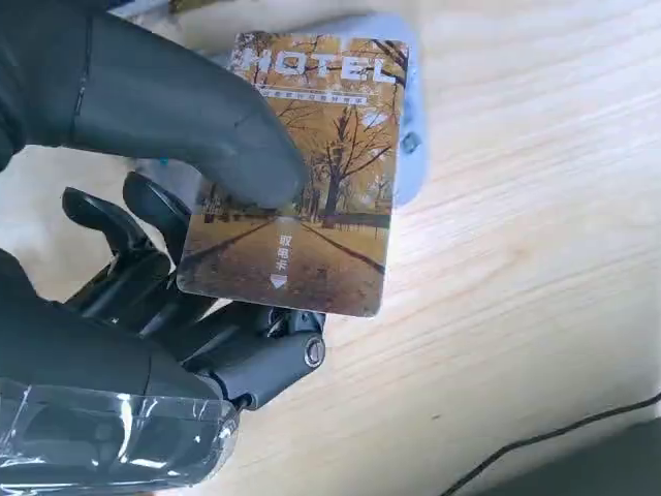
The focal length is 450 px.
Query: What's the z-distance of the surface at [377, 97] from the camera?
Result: Close to 128 mm.
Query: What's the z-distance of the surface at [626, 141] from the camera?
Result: Close to 278 mm.
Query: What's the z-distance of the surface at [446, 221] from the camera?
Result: Close to 258 mm.
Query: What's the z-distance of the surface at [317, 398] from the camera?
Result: Close to 283 mm.
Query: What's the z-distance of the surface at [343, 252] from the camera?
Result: Close to 120 mm.
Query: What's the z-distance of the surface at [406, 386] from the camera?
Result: Close to 306 mm.
